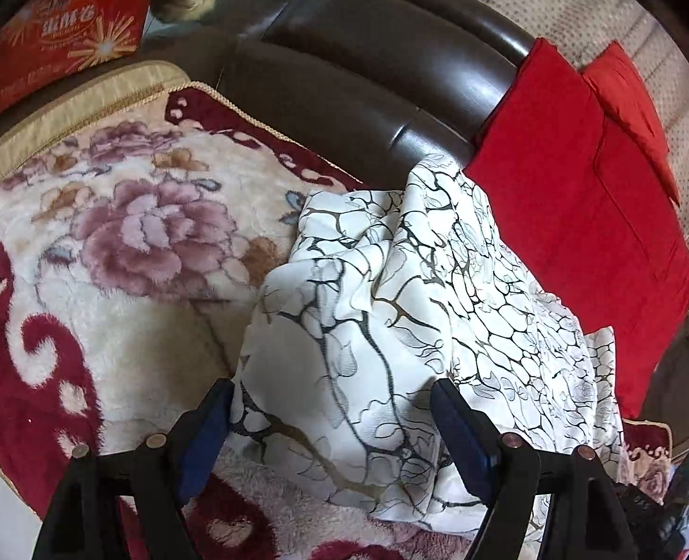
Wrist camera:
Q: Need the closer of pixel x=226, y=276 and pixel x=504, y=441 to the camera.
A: pixel x=504, y=441
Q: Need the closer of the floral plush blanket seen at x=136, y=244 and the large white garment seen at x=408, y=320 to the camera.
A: the large white garment
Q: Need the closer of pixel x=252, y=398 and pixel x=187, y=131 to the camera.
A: pixel x=252, y=398
